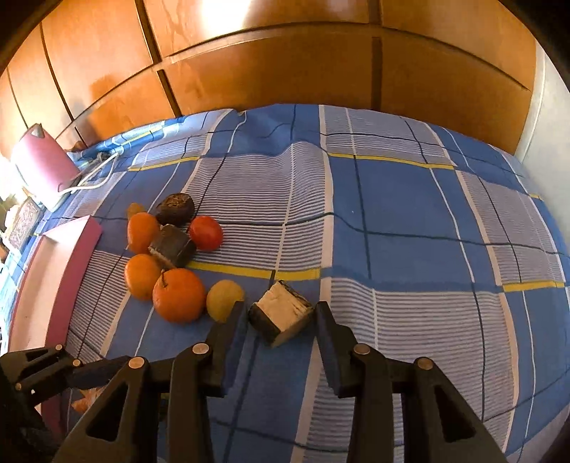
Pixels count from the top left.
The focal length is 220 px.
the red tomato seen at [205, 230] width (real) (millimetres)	24
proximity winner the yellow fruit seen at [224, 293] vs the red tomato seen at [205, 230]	yellow fruit
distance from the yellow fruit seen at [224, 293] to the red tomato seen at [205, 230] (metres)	0.057
